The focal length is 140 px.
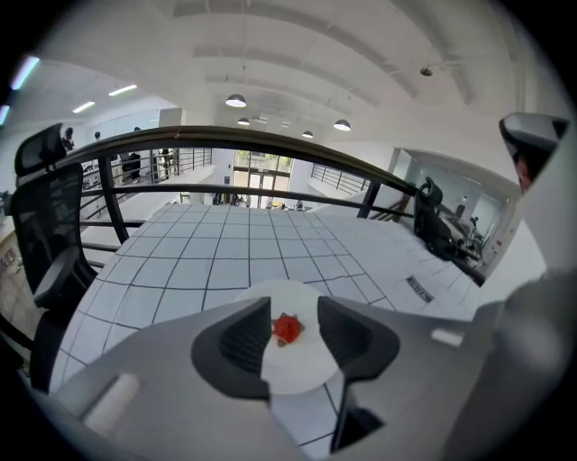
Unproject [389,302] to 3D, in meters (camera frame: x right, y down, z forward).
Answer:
(0.194, 0.142, 0.212)

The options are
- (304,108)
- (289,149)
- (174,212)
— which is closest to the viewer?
(174,212)

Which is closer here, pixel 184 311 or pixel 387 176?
pixel 184 311

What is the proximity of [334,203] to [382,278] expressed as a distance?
19.06 inches

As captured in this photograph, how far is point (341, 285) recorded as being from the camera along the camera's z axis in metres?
0.236

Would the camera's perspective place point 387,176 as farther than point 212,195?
No

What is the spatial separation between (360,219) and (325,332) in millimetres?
626

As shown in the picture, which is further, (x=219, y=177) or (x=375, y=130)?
(x=219, y=177)

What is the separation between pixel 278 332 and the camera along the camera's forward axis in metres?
0.133

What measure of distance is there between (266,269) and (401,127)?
4854 mm

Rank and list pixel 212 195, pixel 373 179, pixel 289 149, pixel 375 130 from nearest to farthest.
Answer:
pixel 289 149
pixel 373 179
pixel 375 130
pixel 212 195

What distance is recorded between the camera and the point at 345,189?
194.85 inches

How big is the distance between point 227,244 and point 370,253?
378 millimetres

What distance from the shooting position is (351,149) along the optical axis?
4404 millimetres

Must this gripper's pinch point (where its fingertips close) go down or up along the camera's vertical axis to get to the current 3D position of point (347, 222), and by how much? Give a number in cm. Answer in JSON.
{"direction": "up", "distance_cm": 8.2}

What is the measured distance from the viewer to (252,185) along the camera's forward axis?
645.1 centimetres

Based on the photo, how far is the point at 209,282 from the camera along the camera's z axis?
186 mm

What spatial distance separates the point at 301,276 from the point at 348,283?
0.312 feet

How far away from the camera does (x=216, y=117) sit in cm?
410.3

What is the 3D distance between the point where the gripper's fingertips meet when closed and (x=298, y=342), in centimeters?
9.0

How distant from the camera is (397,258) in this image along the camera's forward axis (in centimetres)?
35.7

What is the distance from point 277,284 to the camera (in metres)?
0.204

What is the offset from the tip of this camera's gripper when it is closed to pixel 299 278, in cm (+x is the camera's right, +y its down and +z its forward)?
(0.8, 3.5, 12.5)

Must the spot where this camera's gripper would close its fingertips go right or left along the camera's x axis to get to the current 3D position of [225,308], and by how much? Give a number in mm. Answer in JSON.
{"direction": "left", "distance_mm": 47}

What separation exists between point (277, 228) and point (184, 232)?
9.31 inches

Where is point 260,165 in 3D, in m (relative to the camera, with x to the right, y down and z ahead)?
(-1.462, -3.080, 6.006)

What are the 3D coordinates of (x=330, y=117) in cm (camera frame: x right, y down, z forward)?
(159.7, -456.0, 444.8)
